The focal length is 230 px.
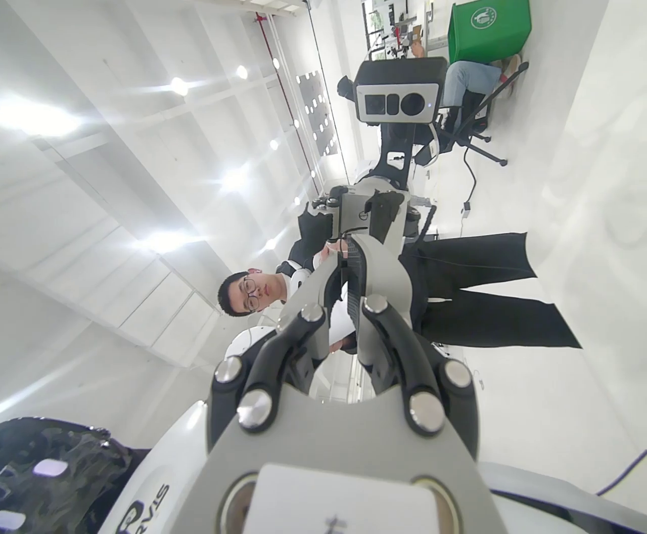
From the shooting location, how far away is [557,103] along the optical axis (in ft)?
4.215

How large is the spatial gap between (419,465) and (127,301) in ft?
12.663

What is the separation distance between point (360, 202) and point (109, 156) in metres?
3.988

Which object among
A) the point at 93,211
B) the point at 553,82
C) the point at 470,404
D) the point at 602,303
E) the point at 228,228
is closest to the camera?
the point at 470,404

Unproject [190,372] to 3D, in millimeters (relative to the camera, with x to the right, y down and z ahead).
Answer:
(-2282, 1839, 3370)

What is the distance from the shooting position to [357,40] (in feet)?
16.834

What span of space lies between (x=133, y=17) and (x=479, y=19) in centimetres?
410.1

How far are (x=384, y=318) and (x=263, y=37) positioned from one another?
6901 millimetres

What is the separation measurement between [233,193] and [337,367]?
4.128m

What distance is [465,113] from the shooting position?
1.751m

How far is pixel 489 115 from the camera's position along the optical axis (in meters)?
2.128

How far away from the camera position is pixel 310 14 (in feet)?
16.507

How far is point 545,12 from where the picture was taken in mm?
1333

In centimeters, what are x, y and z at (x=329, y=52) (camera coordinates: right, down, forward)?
(-32.9, -470.4, 537.6)

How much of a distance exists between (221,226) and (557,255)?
430.3 centimetres

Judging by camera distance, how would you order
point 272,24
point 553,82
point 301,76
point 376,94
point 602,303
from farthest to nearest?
1. point 301,76
2. point 272,24
3. point 553,82
4. point 602,303
5. point 376,94

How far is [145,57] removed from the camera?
118.66 inches

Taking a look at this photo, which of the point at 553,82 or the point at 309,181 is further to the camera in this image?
the point at 309,181

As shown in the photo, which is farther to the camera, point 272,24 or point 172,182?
point 272,24

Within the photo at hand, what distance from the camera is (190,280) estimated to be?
137.74 inches

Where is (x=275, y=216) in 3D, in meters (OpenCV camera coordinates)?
(-1.494, -0.733, 4.997)

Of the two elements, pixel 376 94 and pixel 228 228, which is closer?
pixel 376 94

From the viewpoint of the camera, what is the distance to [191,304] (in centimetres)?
339.5
